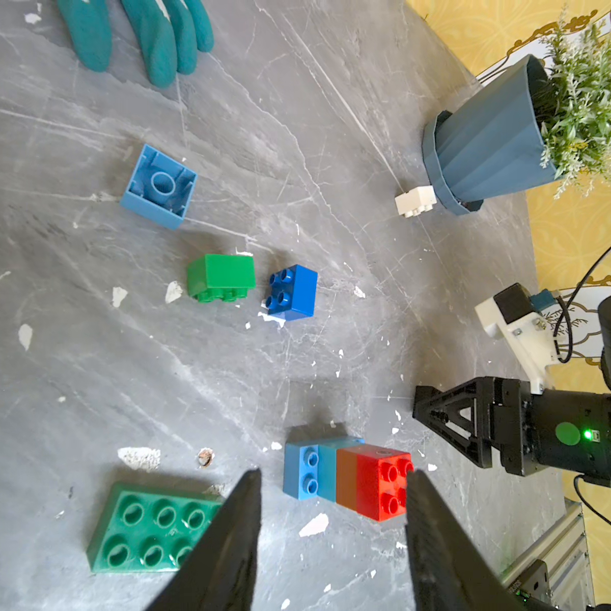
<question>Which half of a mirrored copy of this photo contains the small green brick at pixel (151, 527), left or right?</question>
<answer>Right</answer>
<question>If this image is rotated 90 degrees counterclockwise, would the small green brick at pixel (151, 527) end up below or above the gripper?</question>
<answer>Below</answer>
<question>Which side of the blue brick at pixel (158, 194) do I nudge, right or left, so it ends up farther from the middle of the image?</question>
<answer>Right</answer>
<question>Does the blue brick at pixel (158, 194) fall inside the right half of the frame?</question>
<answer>No</answer>
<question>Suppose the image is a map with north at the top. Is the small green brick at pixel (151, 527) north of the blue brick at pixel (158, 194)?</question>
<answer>No</answer>
